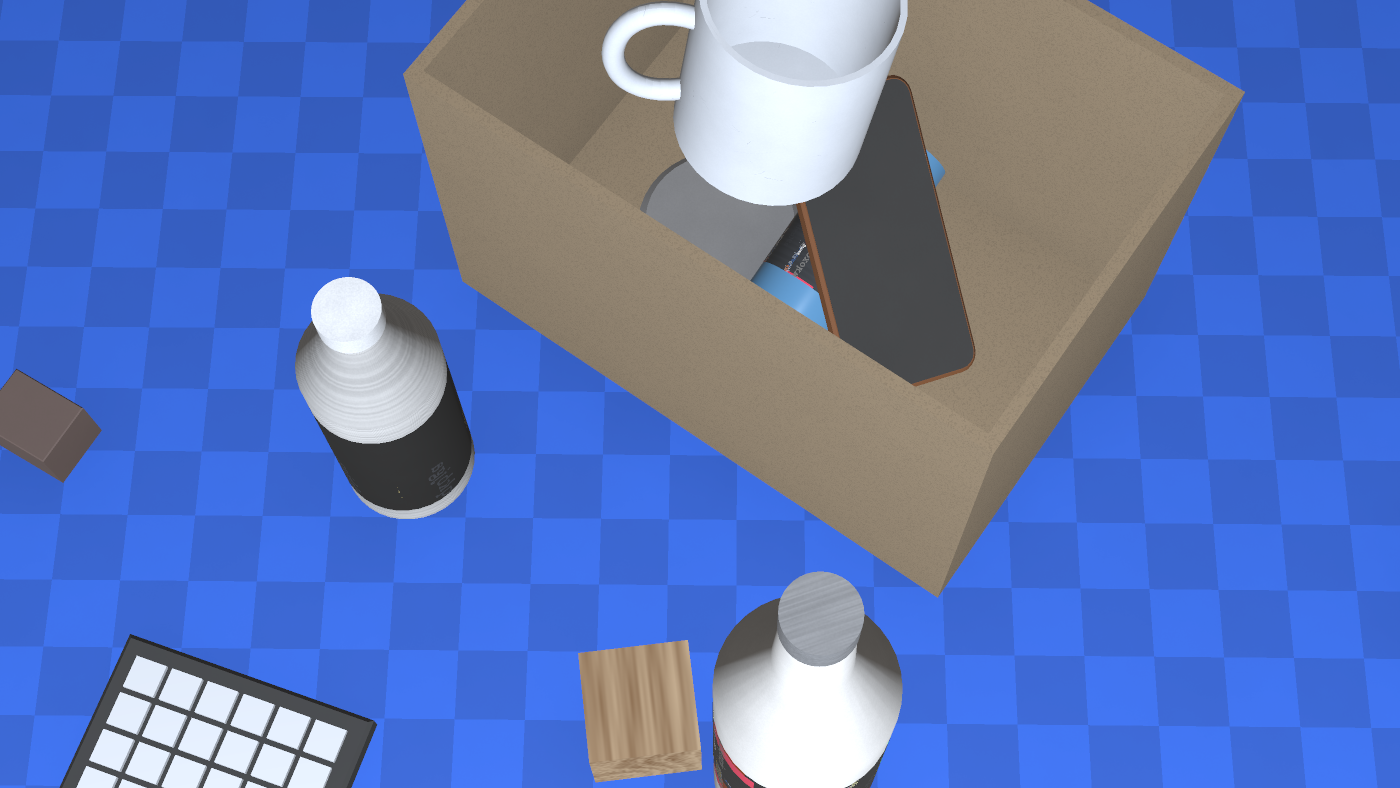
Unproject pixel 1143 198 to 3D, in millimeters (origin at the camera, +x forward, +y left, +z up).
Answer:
(986, -213, 94)

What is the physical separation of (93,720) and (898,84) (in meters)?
0.49

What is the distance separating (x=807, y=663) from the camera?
2.366 feet

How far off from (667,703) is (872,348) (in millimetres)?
192

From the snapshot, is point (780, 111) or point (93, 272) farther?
point (93, 272)

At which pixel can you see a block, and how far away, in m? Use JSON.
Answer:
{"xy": [44, 426], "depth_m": 1.023}

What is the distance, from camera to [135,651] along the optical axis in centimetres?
100.3

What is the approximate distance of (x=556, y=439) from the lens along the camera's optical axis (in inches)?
41.53

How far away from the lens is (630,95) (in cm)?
112.2

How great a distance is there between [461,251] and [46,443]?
0.745ft

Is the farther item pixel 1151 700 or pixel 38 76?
pixel 38 76

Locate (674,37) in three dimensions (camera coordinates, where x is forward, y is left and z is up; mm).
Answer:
(1135, 14, 197)

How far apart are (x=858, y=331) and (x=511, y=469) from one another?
0.670ft

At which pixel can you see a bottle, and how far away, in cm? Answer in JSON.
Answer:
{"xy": [805, 692], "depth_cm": 76.0}

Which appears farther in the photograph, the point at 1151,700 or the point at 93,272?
the point at 93,272

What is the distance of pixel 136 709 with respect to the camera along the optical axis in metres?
0.99

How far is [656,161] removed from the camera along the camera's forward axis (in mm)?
1108

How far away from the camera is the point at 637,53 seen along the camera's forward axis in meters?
1.10

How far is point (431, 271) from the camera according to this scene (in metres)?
1.09
